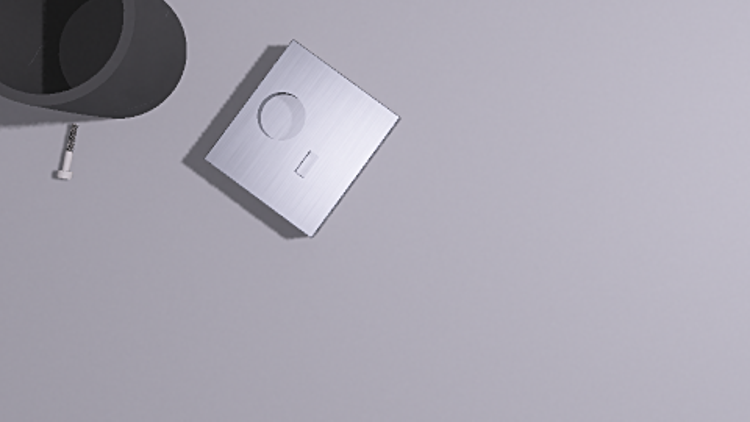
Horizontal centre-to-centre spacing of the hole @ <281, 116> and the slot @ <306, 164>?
26 mm
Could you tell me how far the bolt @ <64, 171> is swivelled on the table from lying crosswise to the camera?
80°
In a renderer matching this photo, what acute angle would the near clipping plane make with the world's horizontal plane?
2°
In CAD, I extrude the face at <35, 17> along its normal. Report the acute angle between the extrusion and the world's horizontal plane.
1°
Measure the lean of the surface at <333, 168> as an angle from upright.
90°
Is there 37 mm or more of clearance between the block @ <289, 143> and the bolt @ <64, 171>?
Yes
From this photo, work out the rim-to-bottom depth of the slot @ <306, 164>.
7 mm
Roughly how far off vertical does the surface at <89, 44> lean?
90°
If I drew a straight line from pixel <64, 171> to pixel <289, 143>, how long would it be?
117 mm
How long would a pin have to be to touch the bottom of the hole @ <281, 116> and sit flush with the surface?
12 mm
